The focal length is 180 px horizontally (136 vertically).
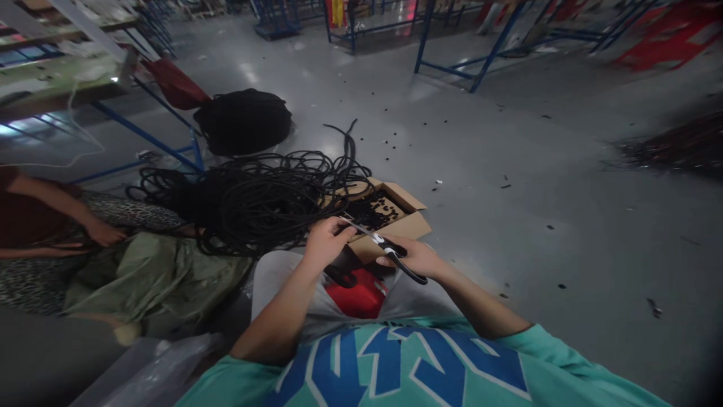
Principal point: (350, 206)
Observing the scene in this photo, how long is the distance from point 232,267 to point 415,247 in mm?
1099

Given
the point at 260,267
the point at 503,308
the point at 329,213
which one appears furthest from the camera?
the point at 329,213

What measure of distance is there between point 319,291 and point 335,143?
1.420 meters

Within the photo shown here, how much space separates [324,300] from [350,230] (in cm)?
26.0

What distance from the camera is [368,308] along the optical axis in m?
0.427

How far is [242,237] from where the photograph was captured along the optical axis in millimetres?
961

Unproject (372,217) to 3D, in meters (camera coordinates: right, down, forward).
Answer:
(0.129, 0.089, 1.045)

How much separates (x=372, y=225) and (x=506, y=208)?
2.745 ft

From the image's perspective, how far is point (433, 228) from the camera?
1.036 meters

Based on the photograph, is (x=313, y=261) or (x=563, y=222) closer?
(x=313, y=261)

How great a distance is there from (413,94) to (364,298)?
7.828ft

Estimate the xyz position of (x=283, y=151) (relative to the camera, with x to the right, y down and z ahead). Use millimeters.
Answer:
(-553, -589, 1483)

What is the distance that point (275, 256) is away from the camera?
45.2 cm

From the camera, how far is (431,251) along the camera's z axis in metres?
0.289

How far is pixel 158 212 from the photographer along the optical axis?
34.03 inches

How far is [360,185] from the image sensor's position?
1.098 meters

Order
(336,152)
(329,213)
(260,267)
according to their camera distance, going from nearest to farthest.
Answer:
1. (260,267)
2. (329,213)
3. (336,152)

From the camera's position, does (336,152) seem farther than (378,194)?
Yes

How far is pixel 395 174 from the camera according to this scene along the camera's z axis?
50.30 inches

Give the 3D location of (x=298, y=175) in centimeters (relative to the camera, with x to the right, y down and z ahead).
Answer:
(-37.0, -28.5, 128.0)

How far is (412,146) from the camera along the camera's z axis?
1.410 meters

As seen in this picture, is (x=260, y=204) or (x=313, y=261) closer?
(x=313, y=261)

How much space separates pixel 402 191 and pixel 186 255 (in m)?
1.255
